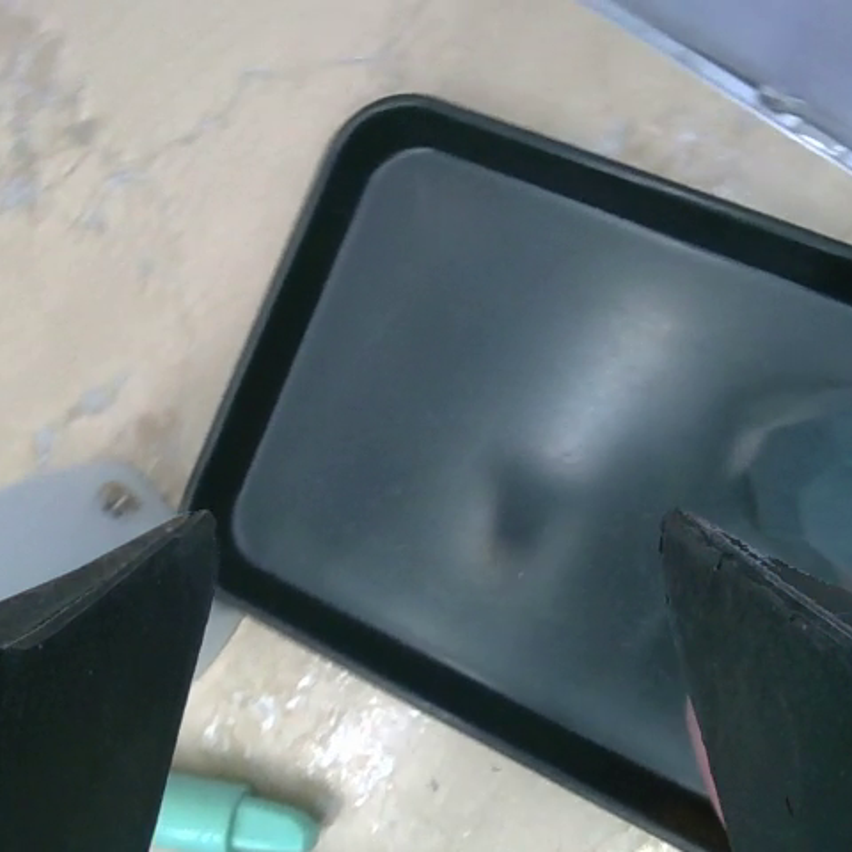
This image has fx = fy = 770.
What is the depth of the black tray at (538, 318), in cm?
30.6
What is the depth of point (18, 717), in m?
0.08
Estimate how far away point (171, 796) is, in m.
0.35
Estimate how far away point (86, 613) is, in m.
0.09
